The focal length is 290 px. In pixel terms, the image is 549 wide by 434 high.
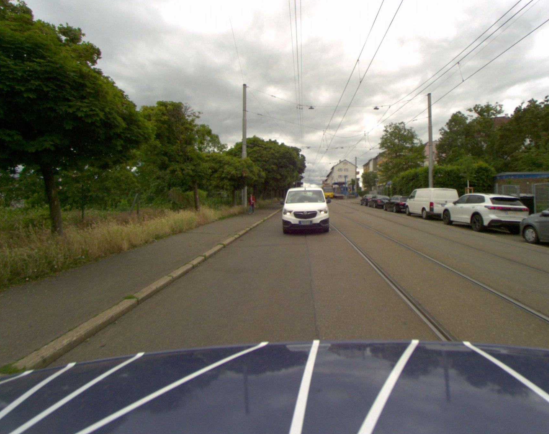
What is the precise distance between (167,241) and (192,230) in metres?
2.29

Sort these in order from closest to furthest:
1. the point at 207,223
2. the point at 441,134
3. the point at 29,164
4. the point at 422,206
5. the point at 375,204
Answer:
the point at 29,164, the point at 207,223, the point at 422,206, the point at 375,204, the point at 441,134

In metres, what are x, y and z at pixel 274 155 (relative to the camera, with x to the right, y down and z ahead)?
(0.18, -5.85, 27.55)

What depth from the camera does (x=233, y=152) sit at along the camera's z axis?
2960cm

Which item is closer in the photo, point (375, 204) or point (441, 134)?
point (375, 204)

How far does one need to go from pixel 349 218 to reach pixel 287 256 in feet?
40.0

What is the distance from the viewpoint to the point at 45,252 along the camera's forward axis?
6631mm

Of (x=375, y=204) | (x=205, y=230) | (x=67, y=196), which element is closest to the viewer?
(x=205, y=230)

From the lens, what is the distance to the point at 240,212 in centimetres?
2221

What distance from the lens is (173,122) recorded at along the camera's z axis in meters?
13.6

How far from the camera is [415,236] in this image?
1054 cm

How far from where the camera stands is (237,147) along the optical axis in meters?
30.3

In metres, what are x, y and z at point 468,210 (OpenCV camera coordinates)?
(8.56, -0.26, 11.78)

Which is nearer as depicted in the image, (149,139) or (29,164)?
(29,164)

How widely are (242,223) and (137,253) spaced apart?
8092mm

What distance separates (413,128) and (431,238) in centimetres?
3671

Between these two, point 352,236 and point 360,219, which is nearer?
point 352,236

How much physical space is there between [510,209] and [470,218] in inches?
64.9

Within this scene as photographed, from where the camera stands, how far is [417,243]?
30.6 ft

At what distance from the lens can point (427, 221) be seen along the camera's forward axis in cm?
1665

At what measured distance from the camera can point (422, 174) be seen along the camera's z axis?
85.6 feet

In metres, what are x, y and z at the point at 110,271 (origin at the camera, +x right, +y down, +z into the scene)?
(-3.36, 1.11, 6.87)

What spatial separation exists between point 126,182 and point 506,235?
70.4 ft
